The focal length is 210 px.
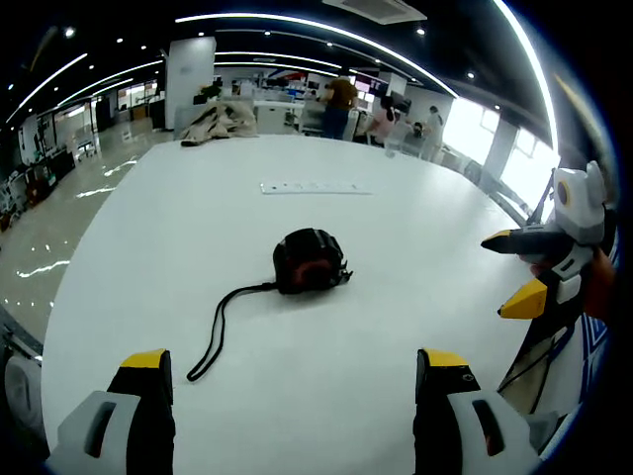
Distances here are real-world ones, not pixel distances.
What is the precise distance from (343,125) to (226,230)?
3036mm

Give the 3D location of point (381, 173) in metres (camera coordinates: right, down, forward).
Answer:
(0.299, -0.298, 0.740)

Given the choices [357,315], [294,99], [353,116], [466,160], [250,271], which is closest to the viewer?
[357,315]

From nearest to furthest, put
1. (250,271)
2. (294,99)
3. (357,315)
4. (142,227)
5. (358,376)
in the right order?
(358,376) → (357,315) → (250,271) → (142,227) → (294,99)

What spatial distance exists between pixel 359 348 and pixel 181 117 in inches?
49.99

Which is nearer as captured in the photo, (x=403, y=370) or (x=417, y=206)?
(x=403, y=370)

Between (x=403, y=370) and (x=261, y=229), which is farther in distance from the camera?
(x=261, y=229)

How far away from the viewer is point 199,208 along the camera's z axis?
1.291ft

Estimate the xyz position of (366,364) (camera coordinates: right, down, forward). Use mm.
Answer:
(76, 140, 224)

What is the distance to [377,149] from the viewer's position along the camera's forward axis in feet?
3.568

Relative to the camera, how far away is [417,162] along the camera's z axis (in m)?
1.126

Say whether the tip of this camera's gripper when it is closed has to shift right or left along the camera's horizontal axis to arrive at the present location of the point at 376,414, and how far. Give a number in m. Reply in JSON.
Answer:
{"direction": "right", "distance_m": 0.079}

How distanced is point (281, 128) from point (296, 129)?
281 mm

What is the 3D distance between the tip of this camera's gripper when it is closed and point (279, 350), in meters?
0.127

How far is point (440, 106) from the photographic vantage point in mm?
3592

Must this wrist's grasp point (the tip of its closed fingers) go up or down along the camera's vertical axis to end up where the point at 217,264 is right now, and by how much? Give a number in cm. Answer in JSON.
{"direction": "up", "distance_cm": 3.7}

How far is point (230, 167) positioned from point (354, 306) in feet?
1.672

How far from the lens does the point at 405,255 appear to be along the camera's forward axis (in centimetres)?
38.9

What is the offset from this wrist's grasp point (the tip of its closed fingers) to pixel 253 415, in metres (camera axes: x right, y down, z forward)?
(-0.056, 0.112, 0.049)

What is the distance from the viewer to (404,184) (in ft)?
2.341

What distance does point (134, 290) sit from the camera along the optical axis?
23.3 cm

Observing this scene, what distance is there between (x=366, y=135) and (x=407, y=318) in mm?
3171

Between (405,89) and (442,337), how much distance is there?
6968 millimetres

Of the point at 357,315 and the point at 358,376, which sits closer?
the point at 358,376

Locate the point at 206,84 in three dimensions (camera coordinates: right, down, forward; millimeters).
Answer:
(-2269, -3840, 3340)

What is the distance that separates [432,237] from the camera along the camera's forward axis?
1.528ft

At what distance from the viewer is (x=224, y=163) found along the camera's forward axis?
1.882 ft
